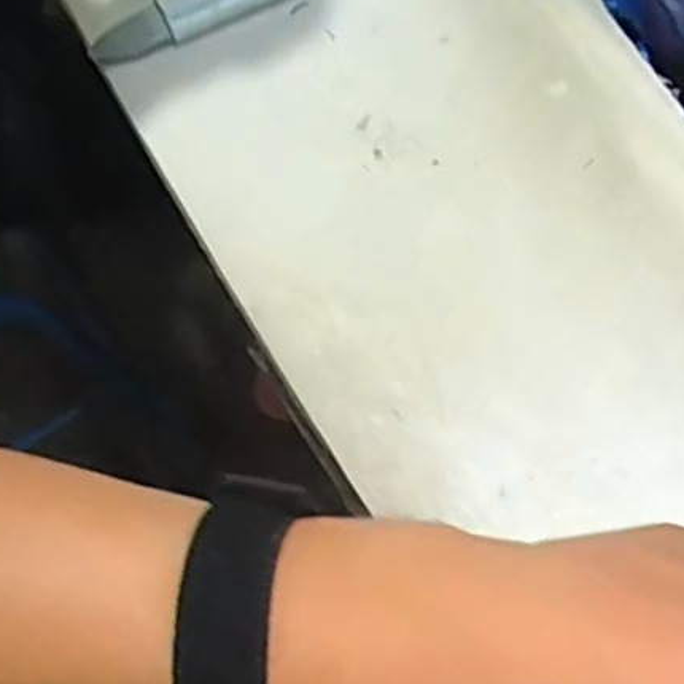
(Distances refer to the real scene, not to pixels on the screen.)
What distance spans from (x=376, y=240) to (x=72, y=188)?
1.709 ft

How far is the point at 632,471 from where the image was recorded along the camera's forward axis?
41.3 centimetres

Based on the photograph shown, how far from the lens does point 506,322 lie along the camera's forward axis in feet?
1.475

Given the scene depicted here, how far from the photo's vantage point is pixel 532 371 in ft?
1.439

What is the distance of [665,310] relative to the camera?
0.446m

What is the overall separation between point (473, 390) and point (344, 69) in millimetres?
184

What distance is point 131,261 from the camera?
104.4 cm

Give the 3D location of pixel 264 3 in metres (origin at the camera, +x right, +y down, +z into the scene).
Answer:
(-0.038, -0.172, 0.530)

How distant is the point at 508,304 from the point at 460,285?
0.024 meters

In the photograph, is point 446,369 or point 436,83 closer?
point 446,369

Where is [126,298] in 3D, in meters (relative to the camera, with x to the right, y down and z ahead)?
(-0.228, -0.045, 1.089)

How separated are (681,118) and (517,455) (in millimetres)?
194

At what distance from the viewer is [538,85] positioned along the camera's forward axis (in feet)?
1.657

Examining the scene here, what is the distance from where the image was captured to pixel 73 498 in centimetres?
25.1

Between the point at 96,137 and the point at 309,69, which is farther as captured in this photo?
the point at 96,137

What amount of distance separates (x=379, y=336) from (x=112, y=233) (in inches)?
23.94

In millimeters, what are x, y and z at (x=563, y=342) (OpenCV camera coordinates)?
(100, 0, 444)

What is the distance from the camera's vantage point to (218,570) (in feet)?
0.769

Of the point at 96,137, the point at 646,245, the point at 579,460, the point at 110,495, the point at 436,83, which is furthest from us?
the point at 96,137

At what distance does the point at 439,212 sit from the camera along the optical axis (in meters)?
0.477

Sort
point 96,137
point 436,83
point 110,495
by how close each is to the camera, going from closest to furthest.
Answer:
point 110,495 → point 436,83 → point 96,137

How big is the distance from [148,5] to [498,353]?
0.260 meters

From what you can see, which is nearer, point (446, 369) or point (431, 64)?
point (446, 369)
